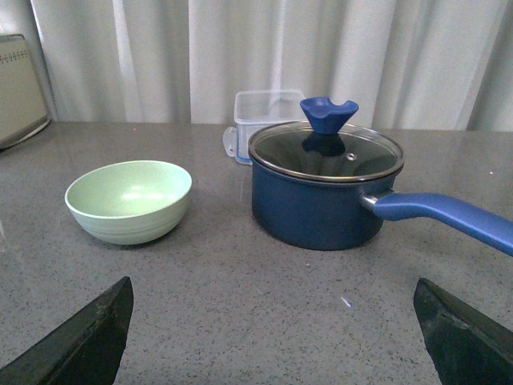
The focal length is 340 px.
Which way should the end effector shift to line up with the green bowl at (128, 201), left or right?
left
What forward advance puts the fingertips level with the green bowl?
304 mm
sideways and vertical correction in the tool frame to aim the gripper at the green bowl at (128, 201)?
left by 149 mm; down by 138 mm
